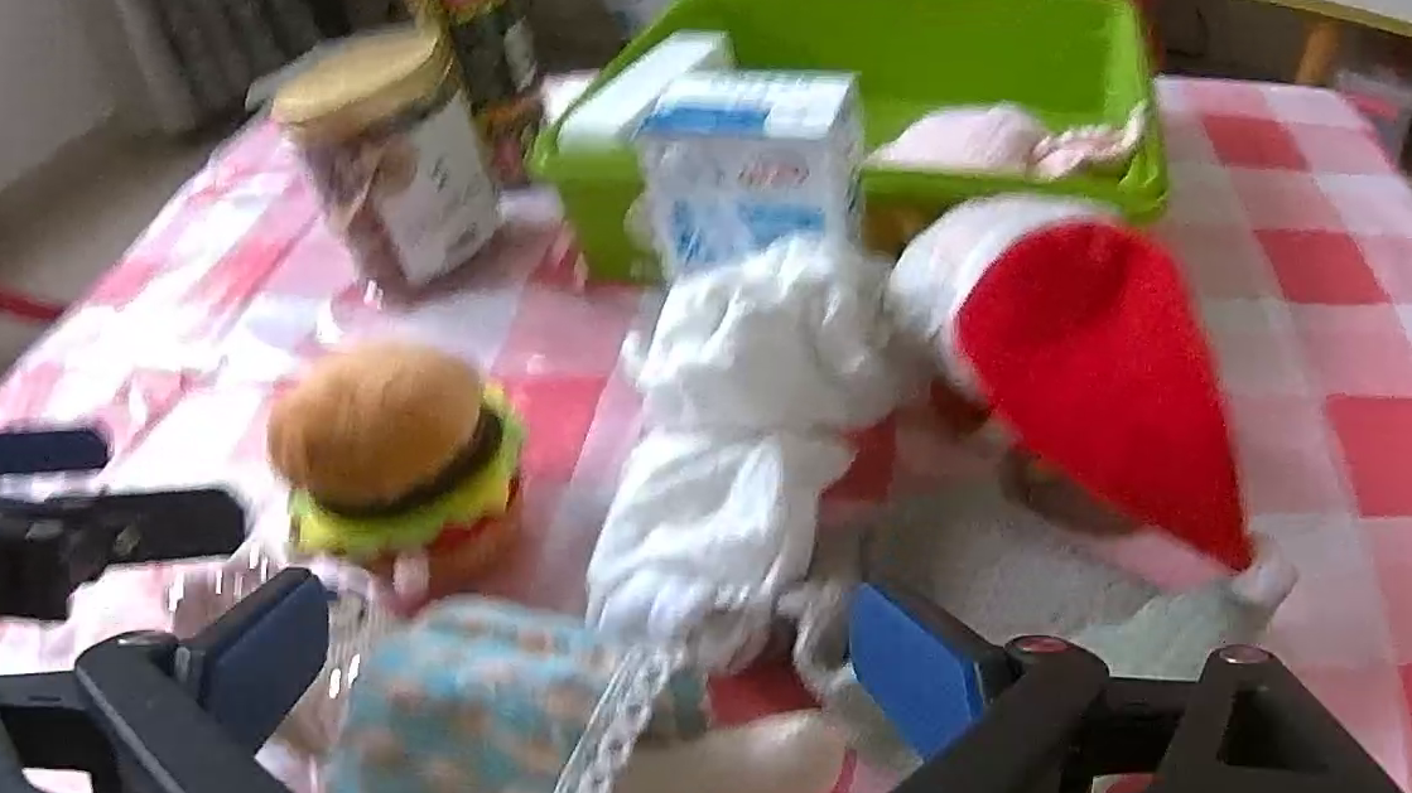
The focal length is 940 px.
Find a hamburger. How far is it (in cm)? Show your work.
Position in the image: (393, 446)
Opposite edges: (268, 454), (519, 479)
Size in pixels = √((519 − 268)² + (479 − 454)²) = 252 px
Actual size ≈ 7.8 cm
Depth = focal length × actual size ÷ size in pixels = 940 × 7.8 ÷ 252 = 29.1 cm
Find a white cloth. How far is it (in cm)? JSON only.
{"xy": [765, 354], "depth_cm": 25.2}
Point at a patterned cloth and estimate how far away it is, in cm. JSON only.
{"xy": [1388, 446], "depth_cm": 23.5}
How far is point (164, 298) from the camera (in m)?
0.52
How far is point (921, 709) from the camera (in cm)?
10.0
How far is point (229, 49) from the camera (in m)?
1.62
